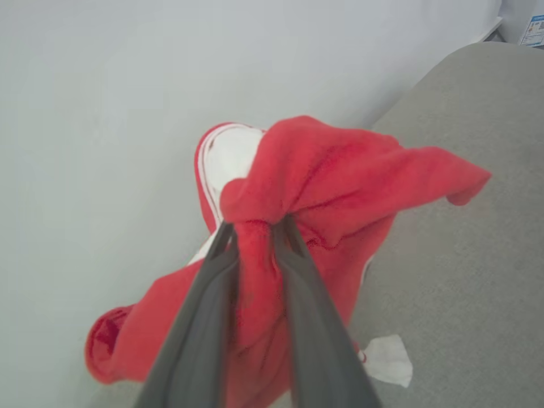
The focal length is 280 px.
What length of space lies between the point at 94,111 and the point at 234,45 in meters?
0.210

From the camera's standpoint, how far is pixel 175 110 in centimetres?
39.9

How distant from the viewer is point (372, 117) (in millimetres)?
671

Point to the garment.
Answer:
[340,170]

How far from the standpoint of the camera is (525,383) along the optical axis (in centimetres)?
27.7

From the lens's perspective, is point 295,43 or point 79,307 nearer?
point 295,43

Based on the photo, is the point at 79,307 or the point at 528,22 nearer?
the point at 79,307

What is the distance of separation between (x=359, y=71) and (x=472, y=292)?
0.441m

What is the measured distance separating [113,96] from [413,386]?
494 millimetres

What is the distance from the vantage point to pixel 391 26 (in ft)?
1.716

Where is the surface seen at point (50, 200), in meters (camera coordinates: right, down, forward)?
(-0.314, -0.005, 0.380)

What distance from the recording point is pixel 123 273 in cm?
54.9

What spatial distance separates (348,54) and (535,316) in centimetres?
48.4

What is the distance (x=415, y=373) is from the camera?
1.001 ft

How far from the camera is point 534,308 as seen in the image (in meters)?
0.308

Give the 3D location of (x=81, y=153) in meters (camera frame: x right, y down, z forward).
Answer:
(-0.259, -0.068, 0.366)

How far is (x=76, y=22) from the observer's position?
0.280 meters
